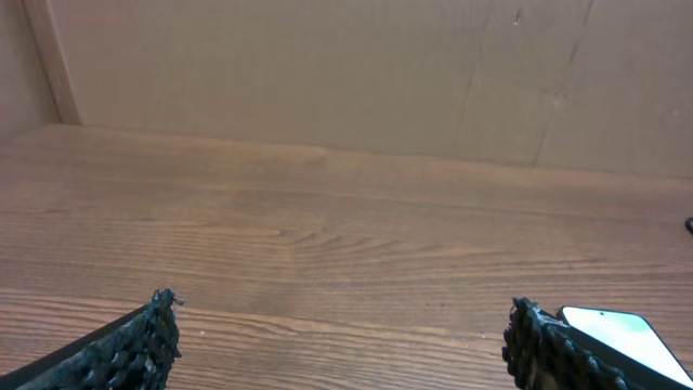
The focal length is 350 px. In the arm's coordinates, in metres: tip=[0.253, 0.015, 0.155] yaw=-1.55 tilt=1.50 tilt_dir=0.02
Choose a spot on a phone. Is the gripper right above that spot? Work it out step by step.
Phone: pixel (617, 329)
Going straight down, the gripper lands: below the picture
Error right in the picture ≈ 0.251 m
Error up in the picture ≈ 0.140 m
Picture right, in the arm's axes = (cos(yaw), sin(yaw)) = (cos(-1.55), sin(-1.55)) = (0.021, -1.000)
Picture up, in the arm's axes = (-sin(yaw), cos(yaw)) = (1.000, 0.021)
Move = error right · picture right + error up · picture up = 0.251 · (0.021, -1.000) + 0.140 · (1.000, 0.021) = (0.145, -0.248) m
Goal = tip + move = (0.253, 0.015) + (0.145, -0.248) = (0.398, -0.233) m
Length of the move = √(0.145² + (-0.248)²) = 0.287 m
Lined up (within 0.02 m)? 0.287 ≥ 0.02, so no
